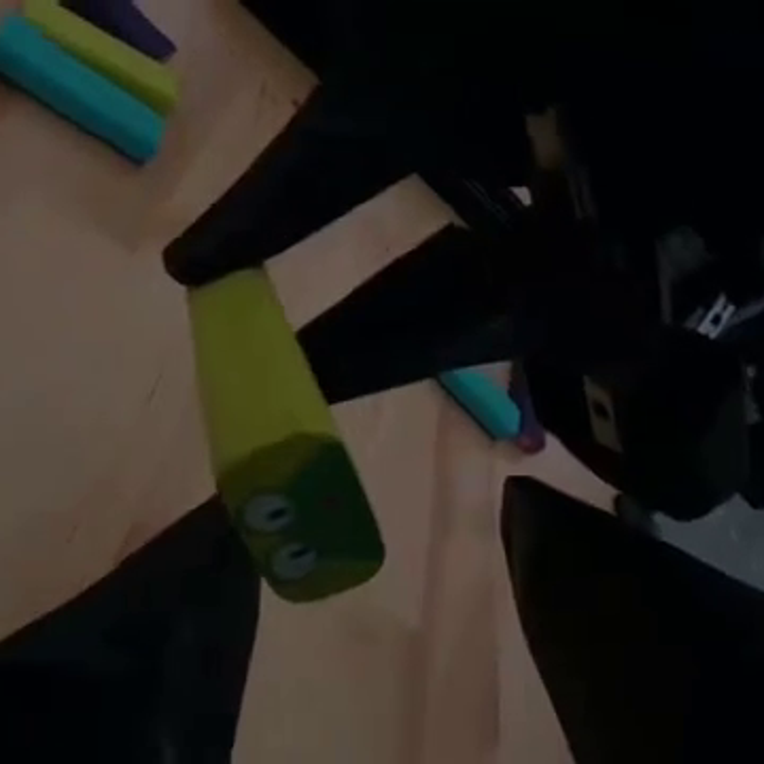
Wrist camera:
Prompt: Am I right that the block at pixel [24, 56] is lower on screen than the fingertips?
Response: No.

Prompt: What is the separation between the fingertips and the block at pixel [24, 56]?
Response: The block at pixel [24, 56] is 0.260 m away.

